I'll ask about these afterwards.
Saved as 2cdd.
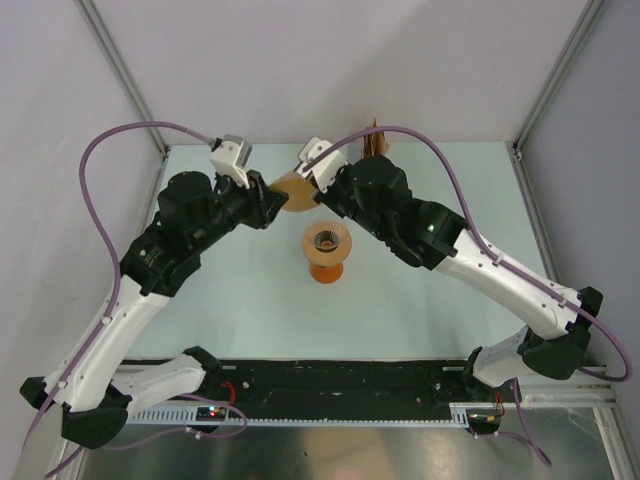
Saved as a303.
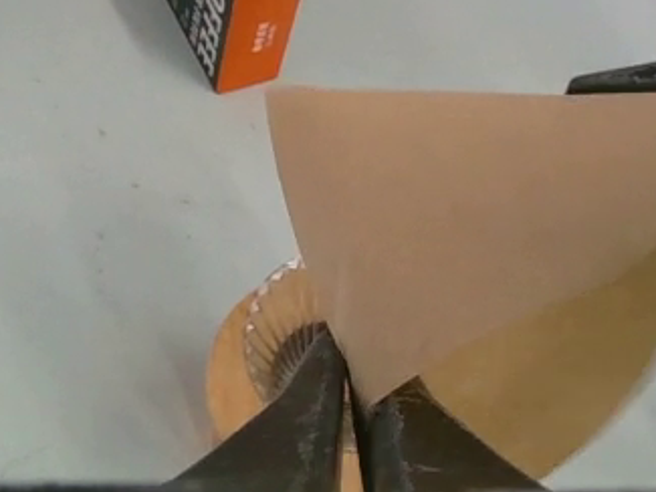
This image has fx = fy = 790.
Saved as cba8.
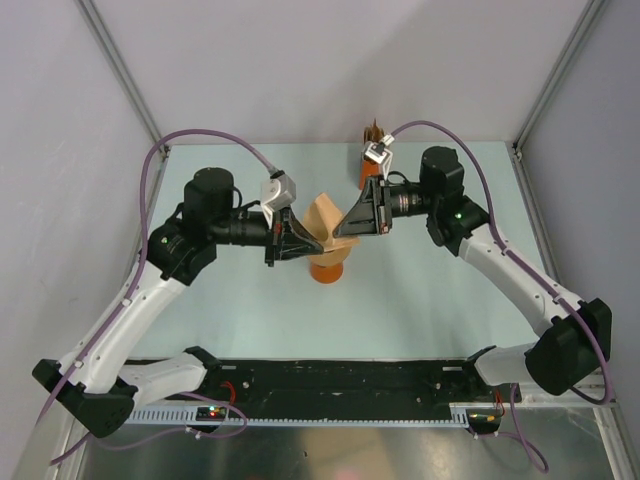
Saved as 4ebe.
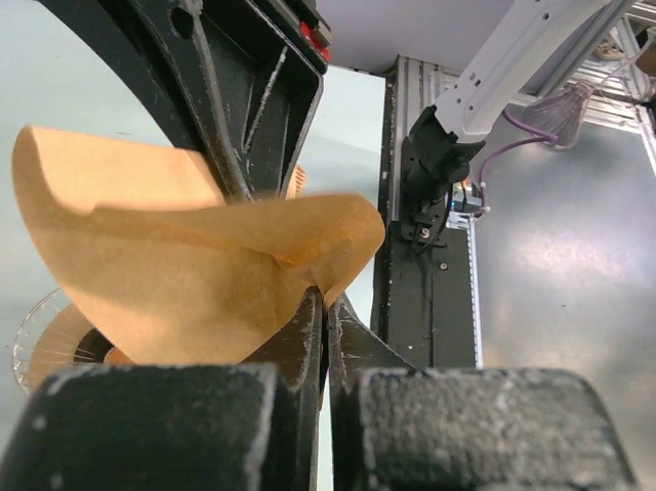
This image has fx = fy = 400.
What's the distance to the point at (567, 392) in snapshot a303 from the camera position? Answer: ~0.169m
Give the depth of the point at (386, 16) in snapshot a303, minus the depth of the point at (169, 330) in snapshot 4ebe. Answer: 0.571m
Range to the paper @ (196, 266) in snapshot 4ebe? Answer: ~0.144m
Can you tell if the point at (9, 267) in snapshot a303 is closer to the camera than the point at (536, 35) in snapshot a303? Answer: Yes
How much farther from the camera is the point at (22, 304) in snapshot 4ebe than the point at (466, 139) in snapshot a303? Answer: 0.286m
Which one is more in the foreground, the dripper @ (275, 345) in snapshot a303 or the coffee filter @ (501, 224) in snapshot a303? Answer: The coffee filter
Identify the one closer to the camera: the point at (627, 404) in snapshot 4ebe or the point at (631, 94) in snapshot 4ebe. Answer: The point at (627, 404) in snapshot 4ebe
